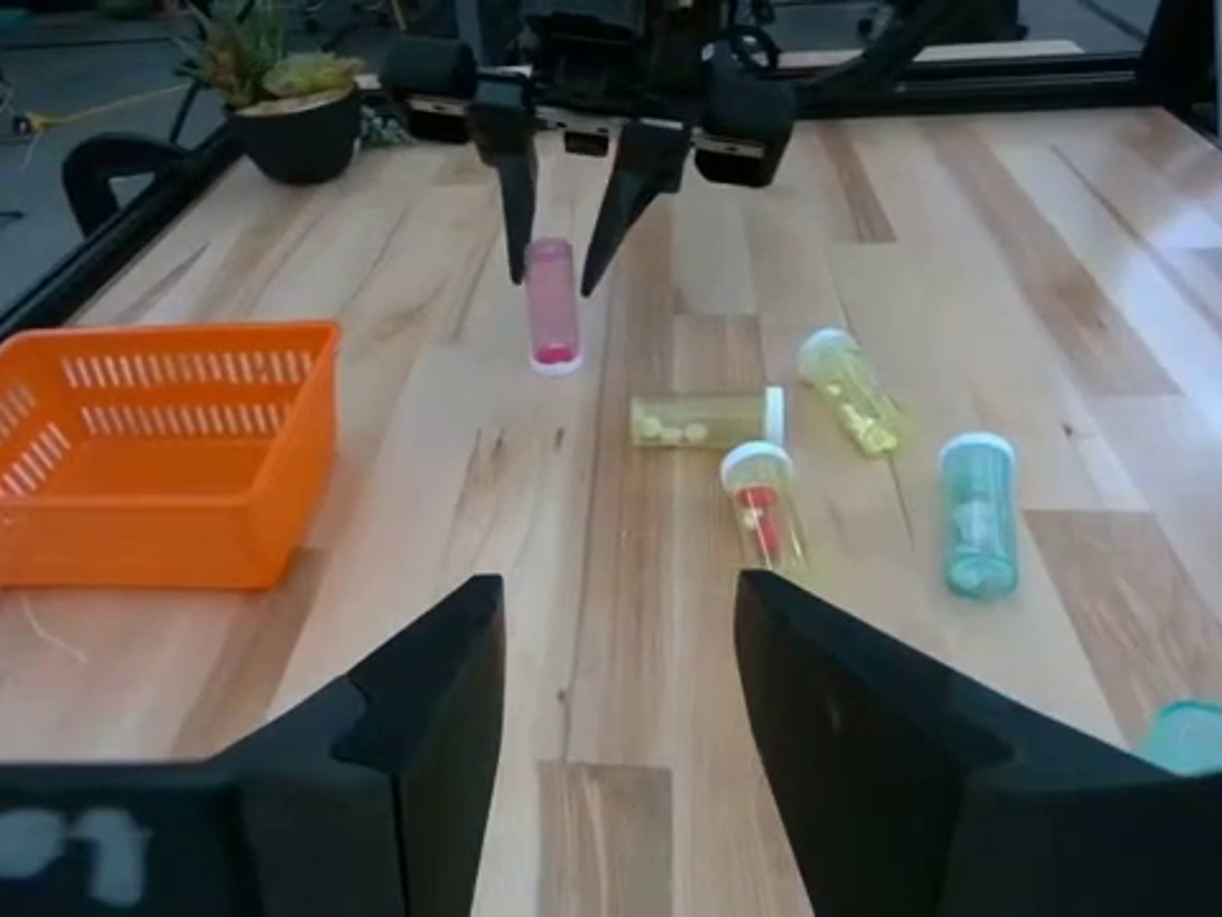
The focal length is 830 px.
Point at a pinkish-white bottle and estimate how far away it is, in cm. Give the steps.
Position in the image: (551, 258)
Opposite edges: (548, 238), (557, 372)
Size in the image = √((557 − 548)² + (372 − 238)²) = 134 px
True size ≈ 6.5 cm
Distance from the camera = focal length × true size / size in the image = 830 × 6.5 / 134 = 40.3 cm
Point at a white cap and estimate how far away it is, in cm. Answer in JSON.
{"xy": [754, 449], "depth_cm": 31.0}
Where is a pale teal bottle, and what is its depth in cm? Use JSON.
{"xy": [981, 457], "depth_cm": 30.2}
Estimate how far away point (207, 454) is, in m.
0.371
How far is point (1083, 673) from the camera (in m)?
0.256
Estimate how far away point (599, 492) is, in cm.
33.7
